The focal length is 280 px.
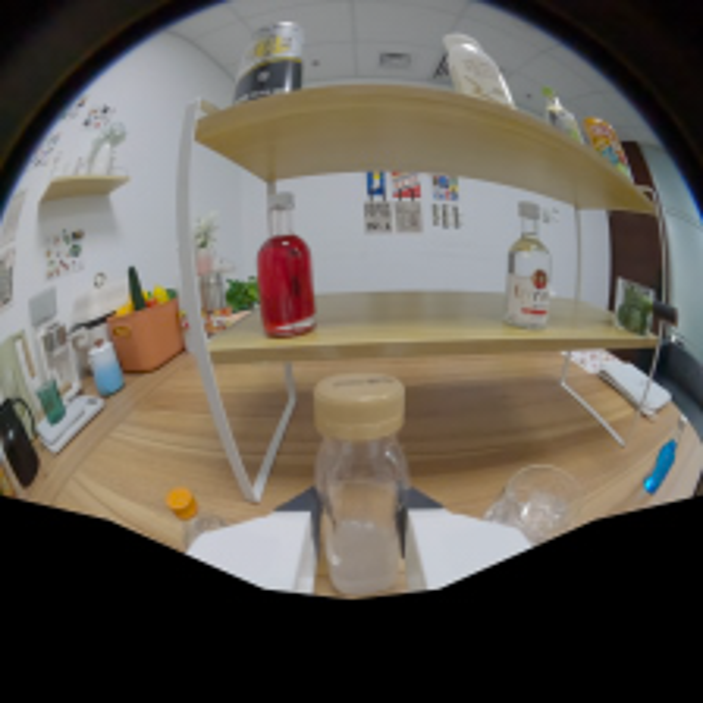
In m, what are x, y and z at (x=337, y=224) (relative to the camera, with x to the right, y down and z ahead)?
(-0.102, -0.926, 1.814)

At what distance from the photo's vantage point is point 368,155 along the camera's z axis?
229 millimetres

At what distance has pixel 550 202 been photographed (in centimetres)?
161.3

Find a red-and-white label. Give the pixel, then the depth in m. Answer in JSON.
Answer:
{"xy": [531, 284], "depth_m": 0.162}

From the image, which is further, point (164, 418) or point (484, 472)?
point (164, 418)

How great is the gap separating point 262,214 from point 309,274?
199.1 cm

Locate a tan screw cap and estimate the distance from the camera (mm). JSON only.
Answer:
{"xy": [359, 406], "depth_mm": 84}

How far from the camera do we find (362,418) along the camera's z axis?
0.278 feet

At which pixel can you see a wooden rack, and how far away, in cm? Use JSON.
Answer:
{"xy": [409, 321], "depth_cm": 20.4}

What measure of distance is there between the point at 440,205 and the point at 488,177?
1764mm

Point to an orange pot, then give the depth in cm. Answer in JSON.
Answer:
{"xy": [145, 334], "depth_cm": 49.6}

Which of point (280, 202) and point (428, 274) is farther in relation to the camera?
point (428, 274)

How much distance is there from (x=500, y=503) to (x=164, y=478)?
335 millimetres

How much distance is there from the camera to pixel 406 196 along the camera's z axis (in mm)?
1720

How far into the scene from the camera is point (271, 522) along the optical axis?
3.23 inches

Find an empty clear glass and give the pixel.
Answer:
(535, 503)

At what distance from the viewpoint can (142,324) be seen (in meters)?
0.482

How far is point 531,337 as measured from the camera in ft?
0.527

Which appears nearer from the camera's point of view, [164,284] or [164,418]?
[164,418]

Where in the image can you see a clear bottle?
[362, 472]

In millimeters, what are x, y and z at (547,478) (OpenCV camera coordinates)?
(142, 91, 144)

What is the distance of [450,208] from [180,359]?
1956mm

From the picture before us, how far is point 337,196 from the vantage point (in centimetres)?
173.8
